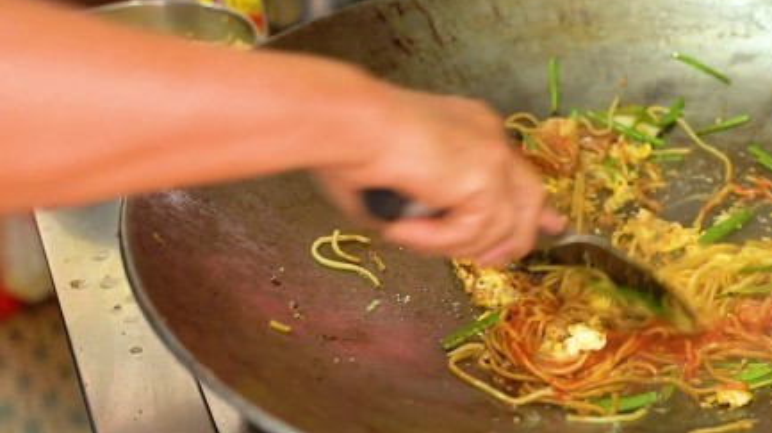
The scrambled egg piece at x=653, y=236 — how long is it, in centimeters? 5.5 centimeters
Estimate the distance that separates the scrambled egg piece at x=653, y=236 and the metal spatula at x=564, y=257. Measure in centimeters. 11.2 centimeters
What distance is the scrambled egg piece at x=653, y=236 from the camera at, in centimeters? 103.5 centimeters
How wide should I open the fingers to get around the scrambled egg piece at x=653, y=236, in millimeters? 27 millimeters
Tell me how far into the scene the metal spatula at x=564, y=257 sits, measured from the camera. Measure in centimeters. 94.0 centimeters
